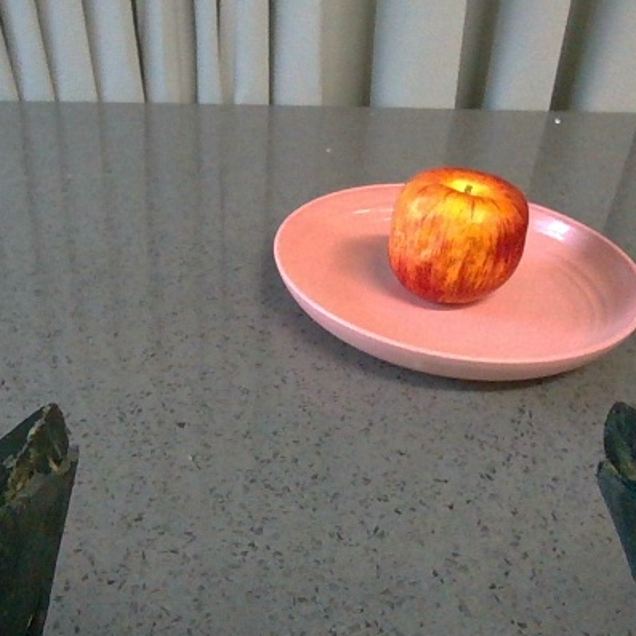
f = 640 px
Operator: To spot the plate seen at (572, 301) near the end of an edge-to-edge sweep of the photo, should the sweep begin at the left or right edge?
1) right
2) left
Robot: 2)
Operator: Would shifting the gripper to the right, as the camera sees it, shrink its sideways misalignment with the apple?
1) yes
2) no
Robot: 1)
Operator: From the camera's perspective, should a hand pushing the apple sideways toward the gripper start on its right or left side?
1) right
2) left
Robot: 1)
